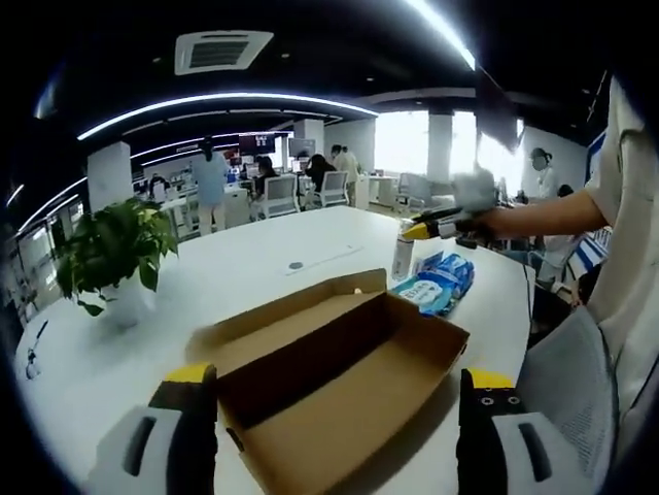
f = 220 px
- What distance is the point at (506, 397) from the camera at?
1: 6.0 cm 2: 25.5 cm 3: 12.4 cm 4: 52.5 cm
- 1
- How far into the scene is the point at (204, 372), counting from the camera?
1: 5.6 cm 2: 3.8 cm 3: 8.3 cm 4: 2.6 cm
- 3
- the point at (247, 169) vs the point at (488, 277), which is further away
1: the point at (247, 169) 2: the point at (488, 277)
- 1
- In this photo, does the point at (267, 146) lie less than 130 cm from the point the shot was taken from?
1: No 2: Yes
- 1
- Say the depth of the point at (266, 157).
1: 137.4 cm 2: 246.2 cm 3: 76.7 cm
- 2
- i need the depth for the point at (423, 383)
1: 45.1 cm 2: 27.5 cm 3: 74.0 cm 4: 121.4 cm
- 2
